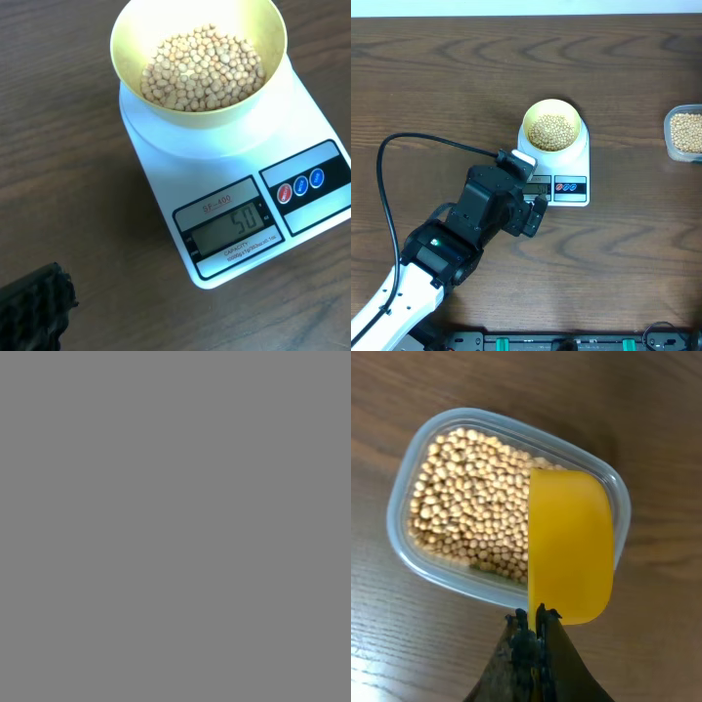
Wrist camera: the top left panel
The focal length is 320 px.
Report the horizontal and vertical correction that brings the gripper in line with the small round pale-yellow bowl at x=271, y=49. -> Right 36 millimetres, then up 54 millimetres.
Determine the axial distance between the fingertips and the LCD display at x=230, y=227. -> About 123 millimetres.
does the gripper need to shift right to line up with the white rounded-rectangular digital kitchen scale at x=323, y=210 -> Yes.
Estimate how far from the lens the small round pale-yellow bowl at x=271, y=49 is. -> About 233 millimetres.
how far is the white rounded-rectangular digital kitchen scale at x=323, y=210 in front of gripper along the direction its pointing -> About 134 millimetres.
